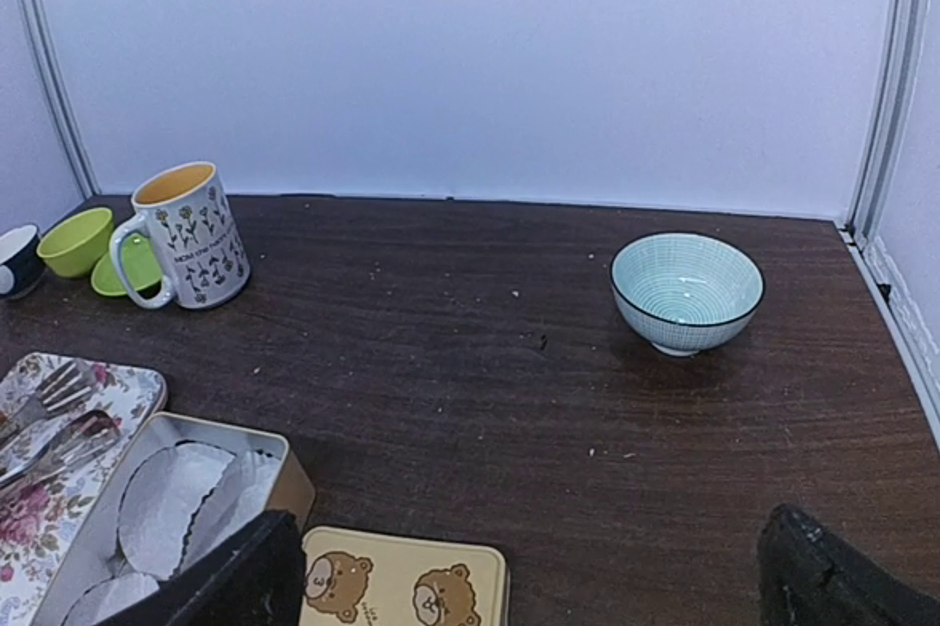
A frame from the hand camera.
1. Left or right: which direction should I push the floral tray at (122, 396) to close its gap with the photo's centre line?
right
2. Which direction, right or left, do you sweep the lid at (378, 588) to get it closer to the gripper, as the camera sees it?
right
